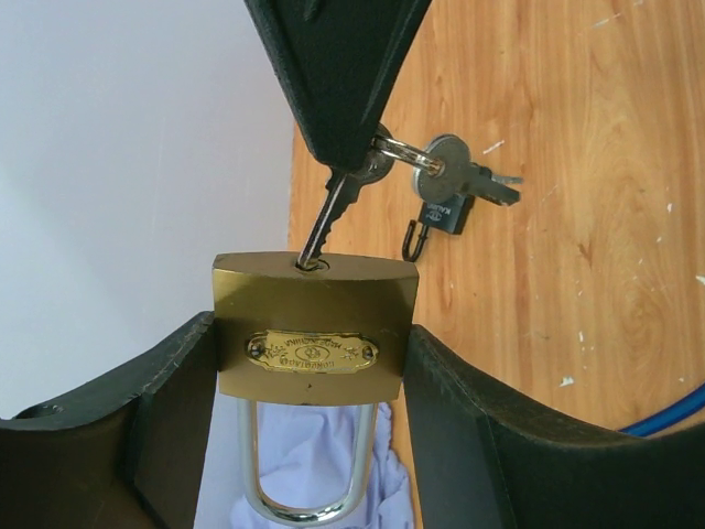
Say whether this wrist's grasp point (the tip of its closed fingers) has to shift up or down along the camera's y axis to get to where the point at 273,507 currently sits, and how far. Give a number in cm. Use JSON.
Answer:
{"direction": "down", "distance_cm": 7.0}

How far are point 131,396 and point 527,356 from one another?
0.445m

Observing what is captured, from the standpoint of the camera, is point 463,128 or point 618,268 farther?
point 463,128

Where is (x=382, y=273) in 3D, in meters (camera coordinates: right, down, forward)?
(0.008, 0.003, 0.131)

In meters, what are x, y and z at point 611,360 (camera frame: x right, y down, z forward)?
(0.216, 0.081, 0.411)

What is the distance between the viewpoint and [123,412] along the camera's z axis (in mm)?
72

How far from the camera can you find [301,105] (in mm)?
112

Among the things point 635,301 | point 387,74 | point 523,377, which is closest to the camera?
point 387,74

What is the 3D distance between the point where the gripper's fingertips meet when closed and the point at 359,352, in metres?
0.022

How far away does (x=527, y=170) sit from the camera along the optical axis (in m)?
0.498

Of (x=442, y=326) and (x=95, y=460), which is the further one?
(x=442, y=326)

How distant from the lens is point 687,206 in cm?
38.7

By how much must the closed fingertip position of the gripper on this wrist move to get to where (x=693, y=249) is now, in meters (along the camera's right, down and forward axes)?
(0.271, -0.031, 0.232)

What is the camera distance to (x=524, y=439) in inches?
2.50

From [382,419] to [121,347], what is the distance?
36.8 centimetres

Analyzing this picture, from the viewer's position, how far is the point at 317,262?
134mm

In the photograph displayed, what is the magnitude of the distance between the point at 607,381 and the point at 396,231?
30.4 centimetres

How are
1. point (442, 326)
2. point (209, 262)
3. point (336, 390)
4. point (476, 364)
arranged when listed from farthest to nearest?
point (209, 262) → point (442, 326) → point (476, 364) → point (336, 390)

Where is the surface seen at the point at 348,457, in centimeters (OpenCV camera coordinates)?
(-0.5, 22.5, 55.3)

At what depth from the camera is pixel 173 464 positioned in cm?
9.1

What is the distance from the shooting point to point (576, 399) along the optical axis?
0.428 meters

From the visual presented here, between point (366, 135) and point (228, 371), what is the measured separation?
0.251 ft

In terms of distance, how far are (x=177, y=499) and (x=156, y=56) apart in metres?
0.770

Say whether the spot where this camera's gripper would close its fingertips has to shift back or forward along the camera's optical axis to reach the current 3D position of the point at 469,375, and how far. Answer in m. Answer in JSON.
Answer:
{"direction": "back", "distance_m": 0.047}

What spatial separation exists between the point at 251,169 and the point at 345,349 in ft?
2.354

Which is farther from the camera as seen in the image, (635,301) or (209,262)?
(209,262)

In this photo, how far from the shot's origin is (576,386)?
1.410 ft
